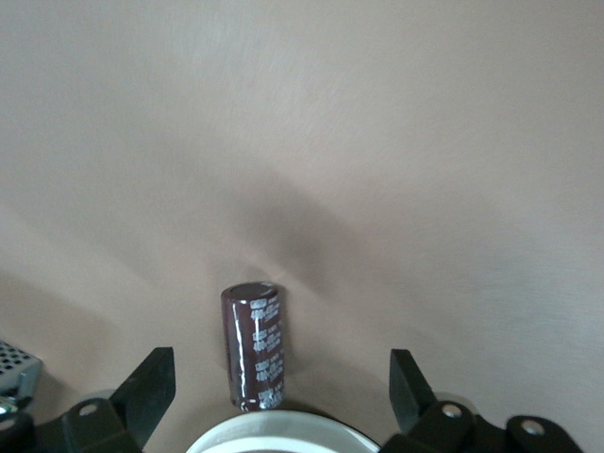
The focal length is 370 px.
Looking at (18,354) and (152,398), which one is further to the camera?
(18,354)

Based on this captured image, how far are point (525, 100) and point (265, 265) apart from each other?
0.152 meters

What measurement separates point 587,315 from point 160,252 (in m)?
0.229

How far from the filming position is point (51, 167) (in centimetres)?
20.7

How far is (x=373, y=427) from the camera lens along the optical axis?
21.0 cm

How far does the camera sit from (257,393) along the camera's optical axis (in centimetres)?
18.6

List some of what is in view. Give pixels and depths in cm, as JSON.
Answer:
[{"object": "dark brown capacitor", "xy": [253, 344], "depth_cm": 18.2}]

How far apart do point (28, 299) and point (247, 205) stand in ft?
0.500

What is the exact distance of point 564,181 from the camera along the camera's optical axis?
0.175m

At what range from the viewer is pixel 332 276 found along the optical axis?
19.7cm

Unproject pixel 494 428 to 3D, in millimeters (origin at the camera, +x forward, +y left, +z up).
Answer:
(104, -54, -57)

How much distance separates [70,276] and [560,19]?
288 millimetres

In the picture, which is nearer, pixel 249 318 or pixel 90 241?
pixel 249 318

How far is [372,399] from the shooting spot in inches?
8.14

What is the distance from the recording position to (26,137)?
0.673 feet

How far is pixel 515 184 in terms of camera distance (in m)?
0.178

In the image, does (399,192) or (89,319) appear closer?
(399,192)

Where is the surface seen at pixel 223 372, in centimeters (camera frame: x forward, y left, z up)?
(21.6, 4.8, -8.4)
